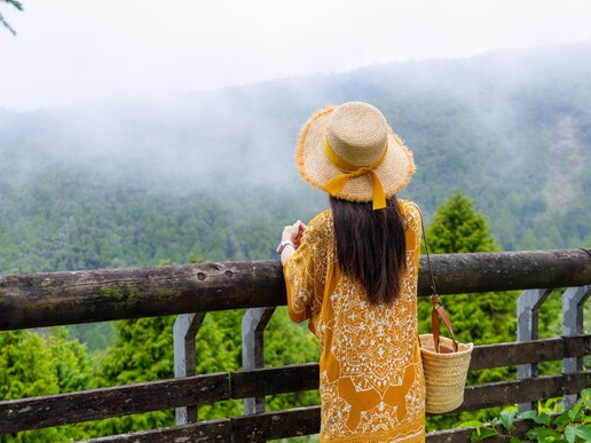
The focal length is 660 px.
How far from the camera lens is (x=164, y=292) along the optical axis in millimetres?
2003

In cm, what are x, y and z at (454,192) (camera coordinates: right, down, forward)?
(394, -71, 1642)

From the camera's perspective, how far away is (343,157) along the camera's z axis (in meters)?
1.96

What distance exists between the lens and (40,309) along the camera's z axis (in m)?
1.82

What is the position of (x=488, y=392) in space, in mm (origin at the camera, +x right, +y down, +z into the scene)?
(782, 692, 2677)

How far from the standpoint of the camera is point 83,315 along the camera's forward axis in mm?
1891

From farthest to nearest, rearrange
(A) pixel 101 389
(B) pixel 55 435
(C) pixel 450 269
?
(B) pixel 55 435 → (C) pixel 450 269 → (A) pixel 101 389

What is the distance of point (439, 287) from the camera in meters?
2.44

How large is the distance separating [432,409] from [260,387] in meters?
0.58

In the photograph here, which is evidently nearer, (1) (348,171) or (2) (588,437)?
(1) (348,171)

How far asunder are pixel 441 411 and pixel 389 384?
297mm

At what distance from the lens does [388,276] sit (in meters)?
2.00

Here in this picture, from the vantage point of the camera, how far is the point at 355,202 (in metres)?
1.98

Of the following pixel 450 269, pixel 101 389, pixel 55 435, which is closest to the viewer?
pixel 101 389

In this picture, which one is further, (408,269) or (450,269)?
(450,269)

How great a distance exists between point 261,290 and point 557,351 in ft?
4.78

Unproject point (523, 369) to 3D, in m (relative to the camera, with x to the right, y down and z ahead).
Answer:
(0.97, 0.63, 2.82)

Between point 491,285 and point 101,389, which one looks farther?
point 491,285

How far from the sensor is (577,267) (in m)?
2.72

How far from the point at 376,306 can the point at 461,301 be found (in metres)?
12.4

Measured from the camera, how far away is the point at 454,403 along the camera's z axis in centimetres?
222

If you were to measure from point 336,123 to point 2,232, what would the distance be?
83866 millimetres

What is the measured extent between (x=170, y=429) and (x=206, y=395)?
0.16 m
